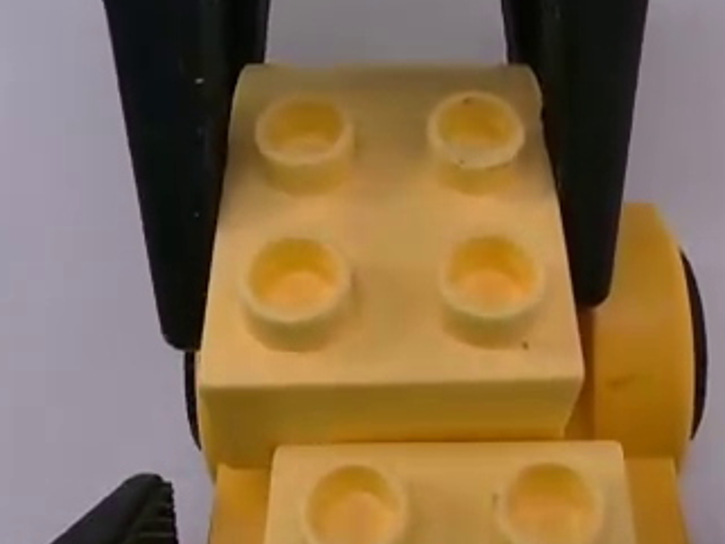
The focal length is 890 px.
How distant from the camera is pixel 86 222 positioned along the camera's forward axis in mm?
148

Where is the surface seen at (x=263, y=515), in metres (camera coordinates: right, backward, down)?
(-0.009, -0.082, 0.022)

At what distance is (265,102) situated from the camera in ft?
0.299

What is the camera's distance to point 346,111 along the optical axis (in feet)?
0.288

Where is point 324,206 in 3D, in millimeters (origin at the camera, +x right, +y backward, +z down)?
(-3, -84, -6)

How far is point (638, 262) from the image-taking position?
0.320ft

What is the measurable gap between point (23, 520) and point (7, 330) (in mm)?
30

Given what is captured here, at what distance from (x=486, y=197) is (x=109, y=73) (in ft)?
0.352

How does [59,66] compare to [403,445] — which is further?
[59,66]

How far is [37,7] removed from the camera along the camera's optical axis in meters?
0.181

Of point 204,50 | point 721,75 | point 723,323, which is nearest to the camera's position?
point 204,50

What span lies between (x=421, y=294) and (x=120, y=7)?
36 millimetres

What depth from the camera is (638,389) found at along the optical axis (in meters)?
0.094

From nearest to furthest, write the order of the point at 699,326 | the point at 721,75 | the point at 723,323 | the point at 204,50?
the point at 204,50, the point at 699,326, the point at 723,323, the point at 721,75

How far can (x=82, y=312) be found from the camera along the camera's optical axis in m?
0.138

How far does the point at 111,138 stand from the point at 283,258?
0.292 feet

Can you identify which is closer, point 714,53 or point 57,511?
point 57,511

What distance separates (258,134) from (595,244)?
0.116 ft

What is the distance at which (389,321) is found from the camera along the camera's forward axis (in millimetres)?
78

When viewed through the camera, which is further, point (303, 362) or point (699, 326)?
point (699, 326)

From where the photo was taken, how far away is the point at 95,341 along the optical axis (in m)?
0.135

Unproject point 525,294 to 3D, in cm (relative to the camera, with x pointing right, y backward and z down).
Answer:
(1.5, -7.9, 0.2)

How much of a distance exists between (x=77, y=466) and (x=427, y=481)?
6.4 centimetres
